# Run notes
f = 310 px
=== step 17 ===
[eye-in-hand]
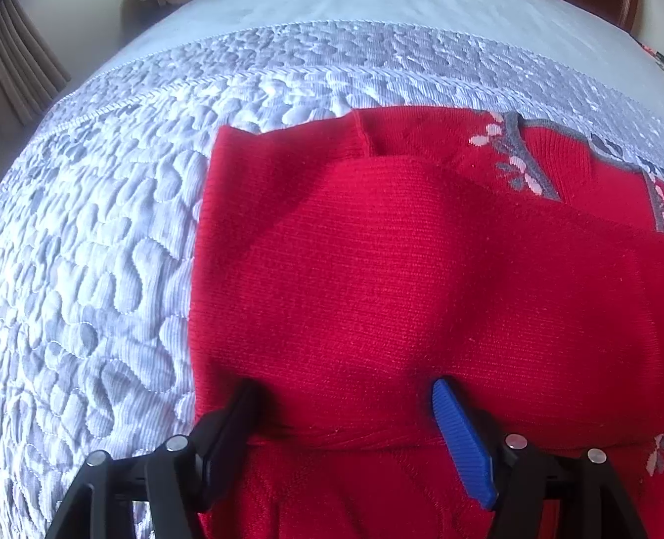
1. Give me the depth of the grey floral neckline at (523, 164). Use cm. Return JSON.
{"estimate_cm": 15}
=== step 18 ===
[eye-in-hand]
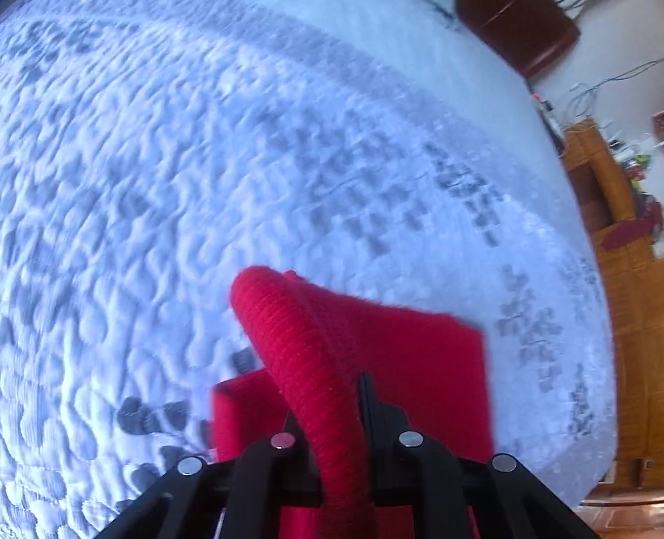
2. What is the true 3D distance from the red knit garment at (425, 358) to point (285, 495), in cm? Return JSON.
{"estimate_cm": 20}
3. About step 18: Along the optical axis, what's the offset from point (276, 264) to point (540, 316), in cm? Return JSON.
{"estimate_cm": 19}
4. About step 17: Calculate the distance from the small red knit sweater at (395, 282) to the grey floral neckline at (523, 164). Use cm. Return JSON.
{"estimate_cm": 13}
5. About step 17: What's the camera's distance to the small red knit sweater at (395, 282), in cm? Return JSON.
{"estimate_cm": 11}
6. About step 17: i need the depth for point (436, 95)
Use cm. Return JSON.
{"estimate_cm": 19}
